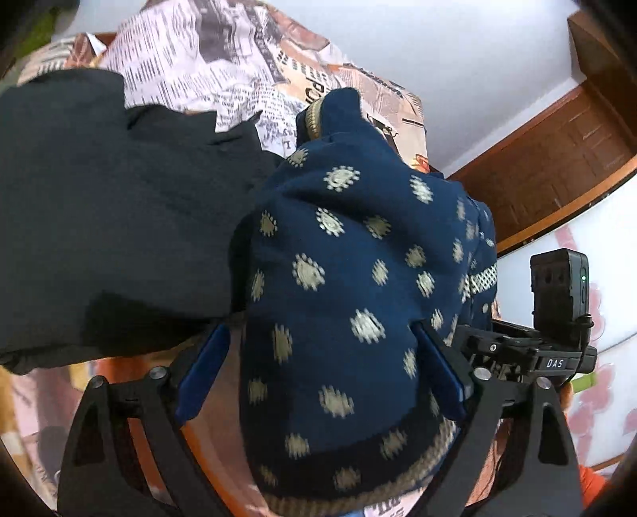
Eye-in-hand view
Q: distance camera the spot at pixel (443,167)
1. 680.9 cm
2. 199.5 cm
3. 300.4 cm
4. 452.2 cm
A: 2
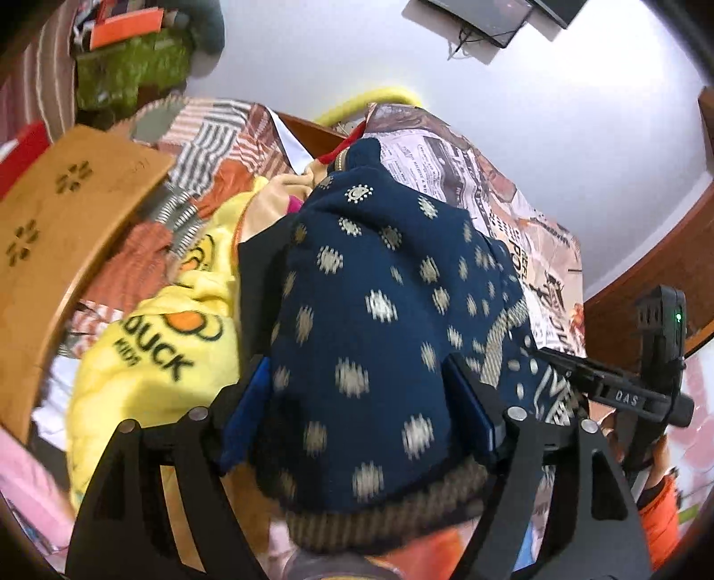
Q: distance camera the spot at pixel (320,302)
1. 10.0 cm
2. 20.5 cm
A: 1
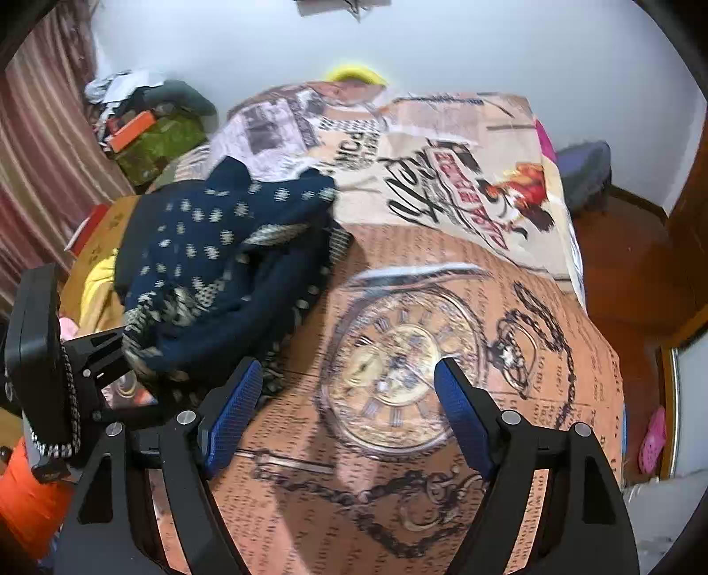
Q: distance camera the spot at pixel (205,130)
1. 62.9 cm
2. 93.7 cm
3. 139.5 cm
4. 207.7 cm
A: 3
